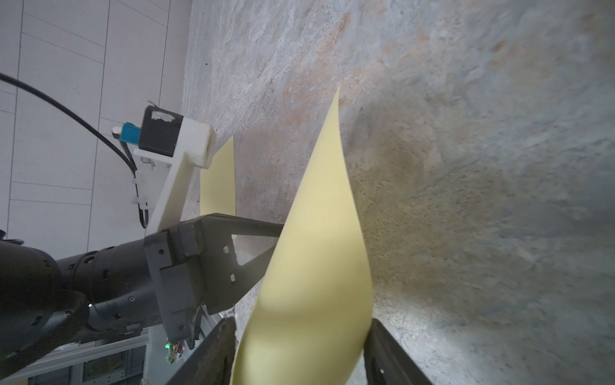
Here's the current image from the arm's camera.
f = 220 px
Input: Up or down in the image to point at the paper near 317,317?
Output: Up in the wrist-cam view.
